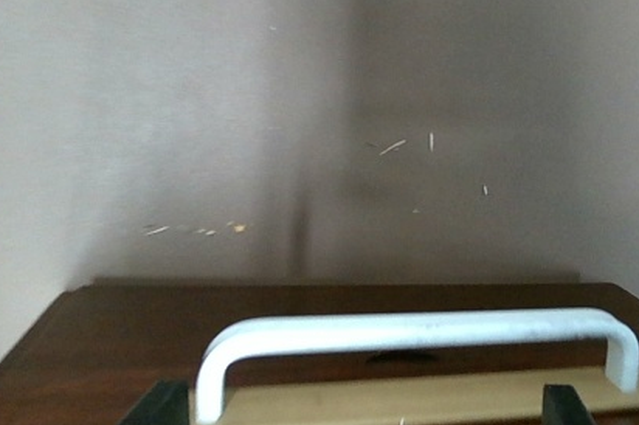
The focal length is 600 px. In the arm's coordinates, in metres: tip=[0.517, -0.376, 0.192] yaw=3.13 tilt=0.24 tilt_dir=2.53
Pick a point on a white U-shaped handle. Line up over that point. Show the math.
White U-shaped handle: pixel (326, 334)
Going straight down, the gripper lands at: (349, 324)
Gap right in the picture ≈ -0.008 m
Gap up in the picture ≈ -0.003 m
Picture right, in the arm's axes = (cos(yaw), sin(yaw)) = (cos(3.13), sin(3.13)) = (-1.000, 0.012)
Picture up, in the arm's axes = (-sin(yaw), cos(yaw)) = (-0.012, -1.000)
Move = gap right * picture right + gap up * picture up = -0.008 * (-1.000, 0.012) + (-0.003) * (-0.012, -1.000) = (0.008, 0.003) m
New position = tip + move = (0.517, -0.376) + (0.008, 0.003) = (0.525, -0.373) m
Distance to move = sqrt(0.008^2 + 0.003^2) = 0.009 m
Lined up before the move (within 0.02 m)? 0.009 < 0.02, so yes
